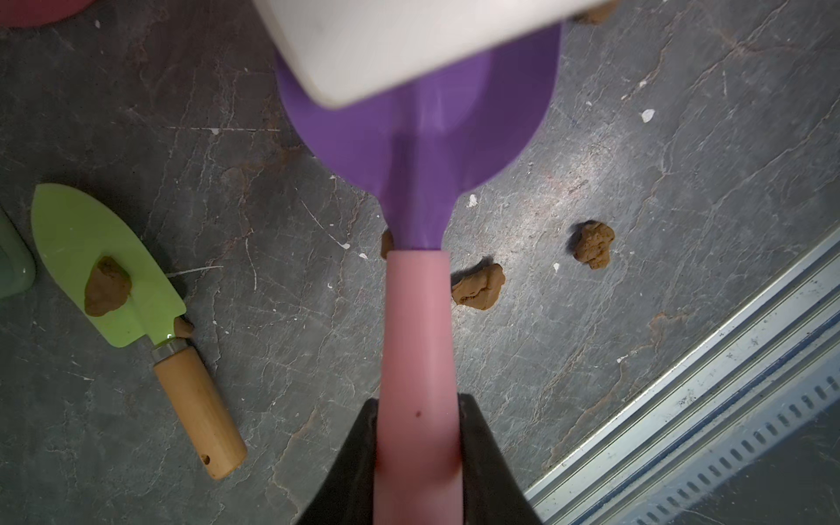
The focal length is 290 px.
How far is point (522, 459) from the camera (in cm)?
24.0
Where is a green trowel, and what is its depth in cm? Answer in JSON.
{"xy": [91, 231], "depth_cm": 17.3}
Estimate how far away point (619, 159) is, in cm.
17.9
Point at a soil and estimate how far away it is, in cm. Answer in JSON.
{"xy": [479, 287], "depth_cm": 18.6}
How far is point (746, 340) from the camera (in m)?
0.219
